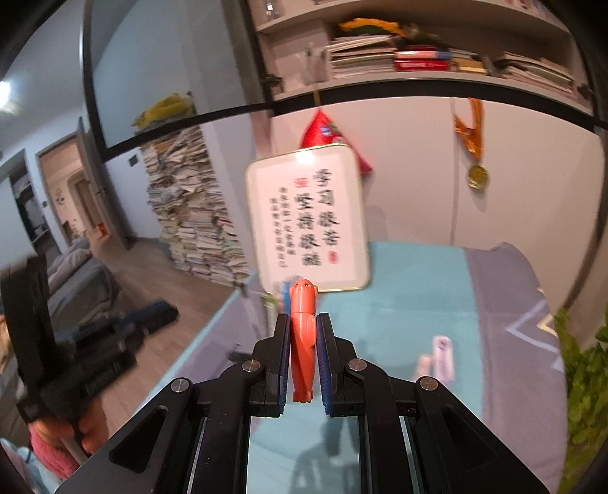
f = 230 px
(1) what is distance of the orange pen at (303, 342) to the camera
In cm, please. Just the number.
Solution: 11.1
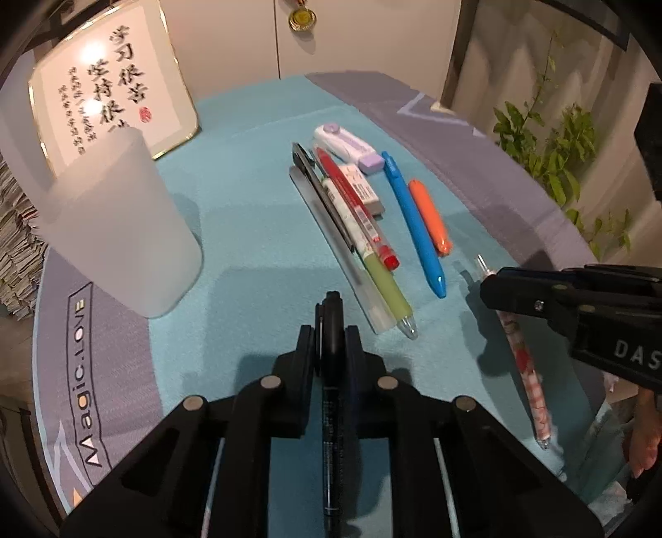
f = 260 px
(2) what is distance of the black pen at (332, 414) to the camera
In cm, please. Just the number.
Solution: 10.0
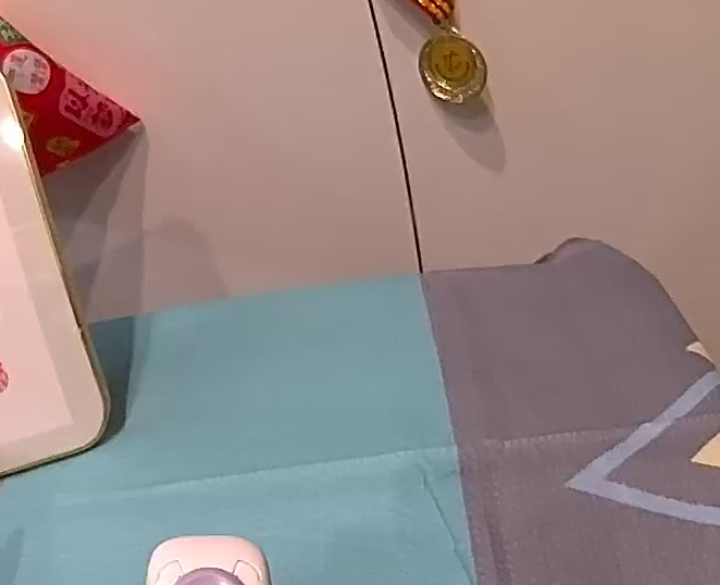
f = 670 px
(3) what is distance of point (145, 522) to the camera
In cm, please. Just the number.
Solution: 29.1
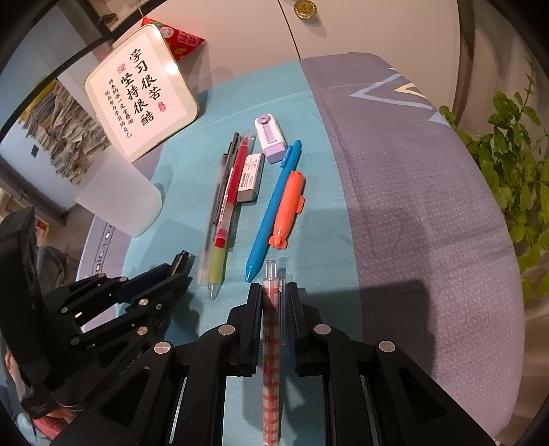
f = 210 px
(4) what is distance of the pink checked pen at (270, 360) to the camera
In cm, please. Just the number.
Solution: 10.5
